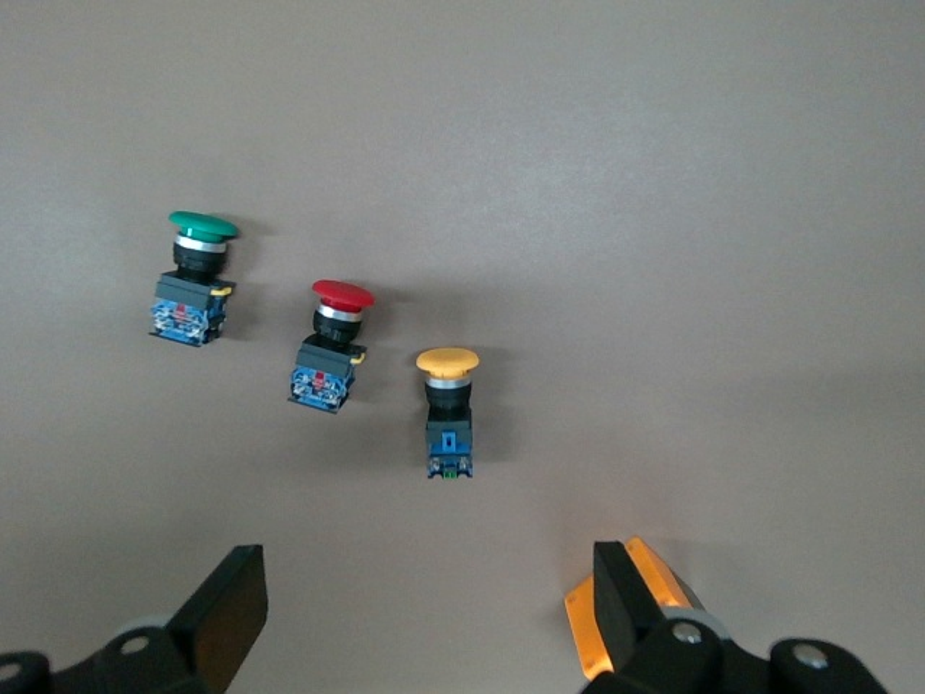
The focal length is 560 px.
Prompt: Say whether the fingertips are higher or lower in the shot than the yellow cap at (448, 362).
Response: lower

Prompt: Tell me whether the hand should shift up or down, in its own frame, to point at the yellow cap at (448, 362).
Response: up

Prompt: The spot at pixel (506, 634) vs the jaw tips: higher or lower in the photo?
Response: lower

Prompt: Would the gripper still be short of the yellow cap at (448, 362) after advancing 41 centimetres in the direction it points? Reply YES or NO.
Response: NO

